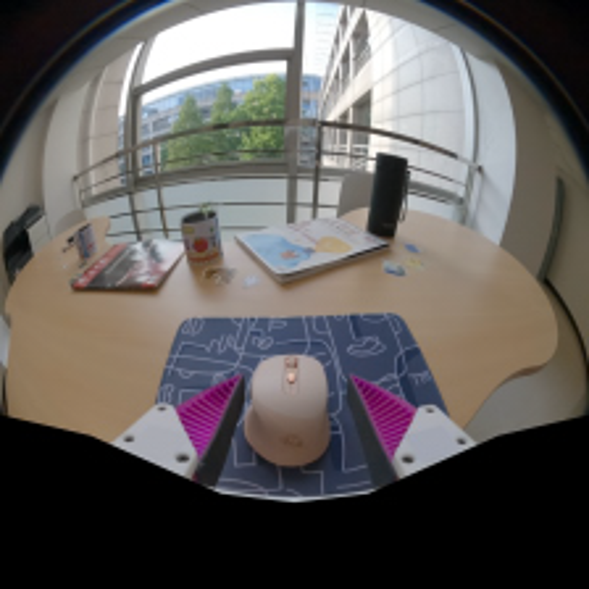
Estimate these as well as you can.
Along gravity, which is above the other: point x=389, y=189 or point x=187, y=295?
point x=389, y=189
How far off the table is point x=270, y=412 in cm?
5
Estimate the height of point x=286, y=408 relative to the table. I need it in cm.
5
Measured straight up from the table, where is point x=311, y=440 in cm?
3
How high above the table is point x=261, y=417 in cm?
4
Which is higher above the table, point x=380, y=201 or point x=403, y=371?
point x=380, y=201
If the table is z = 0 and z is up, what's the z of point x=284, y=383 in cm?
5
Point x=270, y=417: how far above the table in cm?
5
